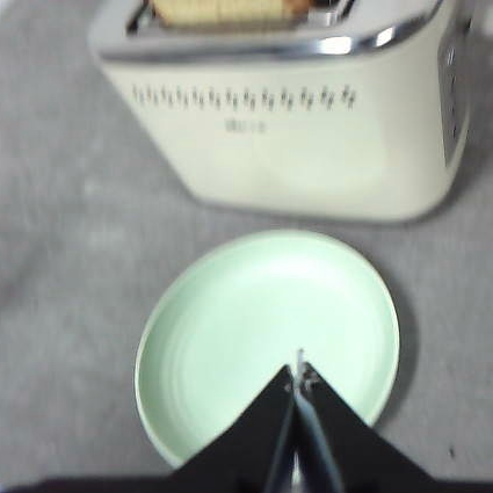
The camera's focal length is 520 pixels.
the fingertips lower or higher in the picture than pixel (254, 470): higher
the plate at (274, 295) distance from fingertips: 293 millimetres
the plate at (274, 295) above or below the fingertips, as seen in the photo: above
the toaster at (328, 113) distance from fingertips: 234 millimetres
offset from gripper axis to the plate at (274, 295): left by 19 millimetres and down by 96 millimetres
